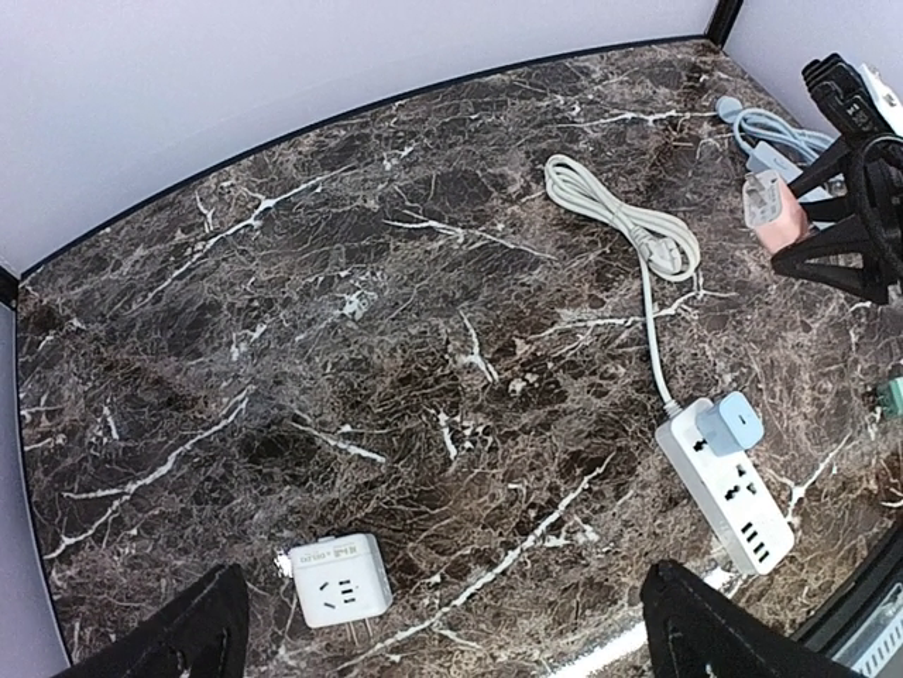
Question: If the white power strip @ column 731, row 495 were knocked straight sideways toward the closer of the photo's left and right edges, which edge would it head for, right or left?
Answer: right

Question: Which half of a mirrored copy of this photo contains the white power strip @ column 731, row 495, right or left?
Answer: left

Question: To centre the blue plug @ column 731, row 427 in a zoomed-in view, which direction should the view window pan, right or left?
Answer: right

